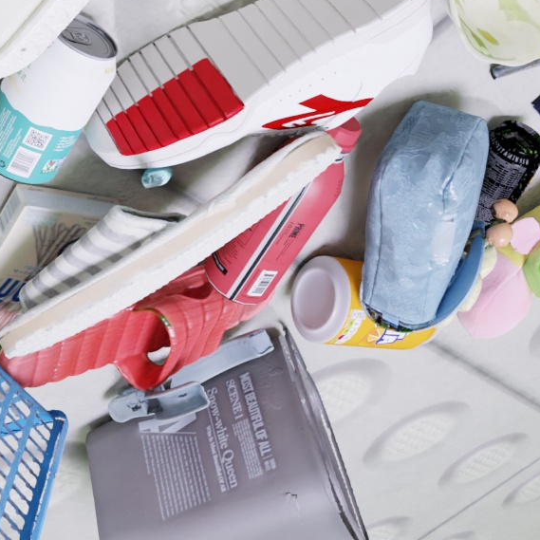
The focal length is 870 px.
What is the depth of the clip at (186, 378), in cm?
79.9
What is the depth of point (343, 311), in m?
0.78
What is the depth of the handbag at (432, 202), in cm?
71.8
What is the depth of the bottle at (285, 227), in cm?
67.8
